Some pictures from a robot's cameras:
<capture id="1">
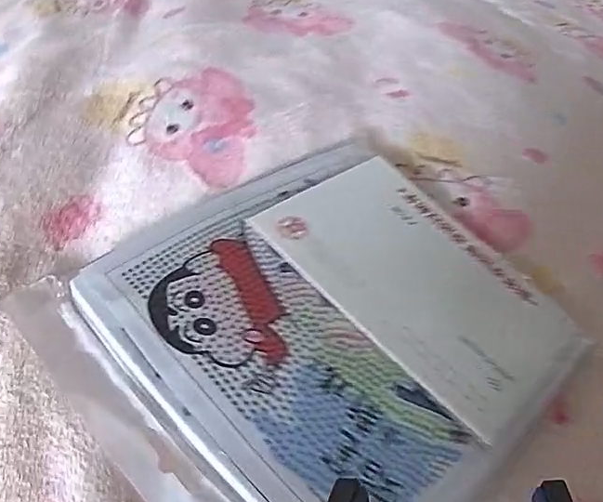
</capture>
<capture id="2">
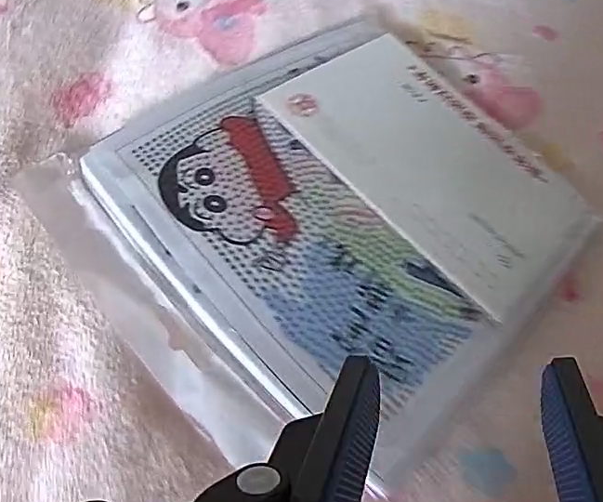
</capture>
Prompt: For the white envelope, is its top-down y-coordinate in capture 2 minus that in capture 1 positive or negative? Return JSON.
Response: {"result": "negative"}

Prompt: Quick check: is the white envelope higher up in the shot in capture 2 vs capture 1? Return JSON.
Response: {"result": "yes"}

